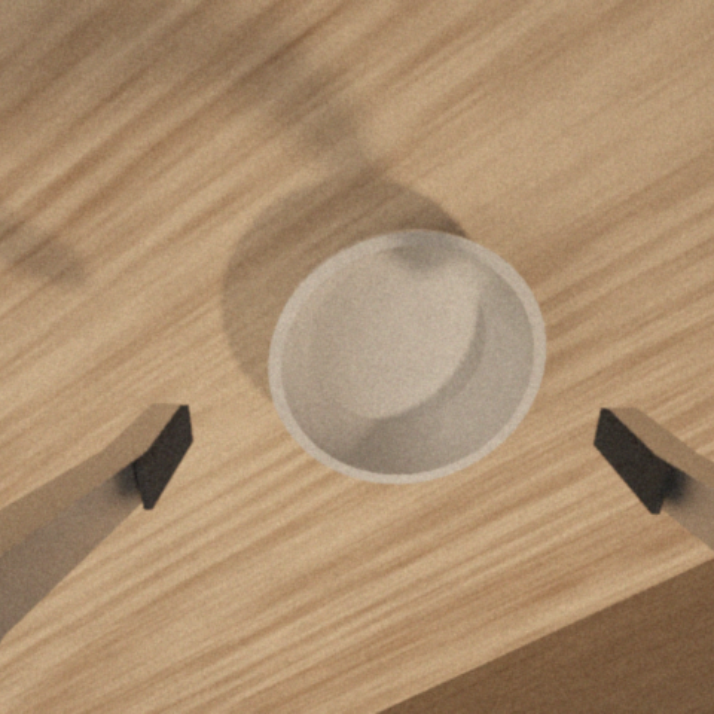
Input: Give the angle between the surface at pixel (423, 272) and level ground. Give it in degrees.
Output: 0
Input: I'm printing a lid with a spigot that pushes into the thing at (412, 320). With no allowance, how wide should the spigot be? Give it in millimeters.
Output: 86
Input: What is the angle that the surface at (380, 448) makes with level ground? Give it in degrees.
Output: 67
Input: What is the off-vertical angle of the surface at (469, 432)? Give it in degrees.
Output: 16
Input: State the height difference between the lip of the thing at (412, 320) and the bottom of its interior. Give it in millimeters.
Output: 23
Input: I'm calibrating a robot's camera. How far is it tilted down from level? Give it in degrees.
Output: 65
